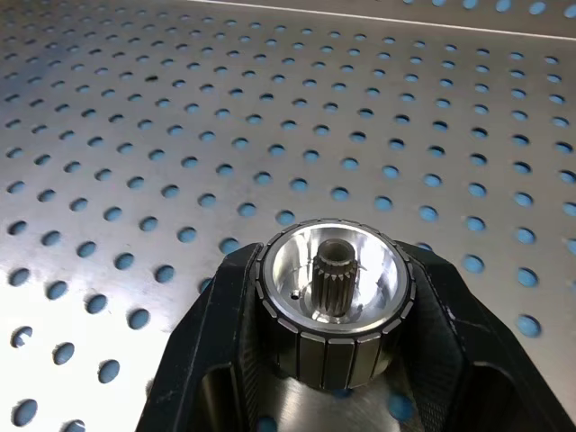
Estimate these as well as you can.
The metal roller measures 3.2 centimetres across.
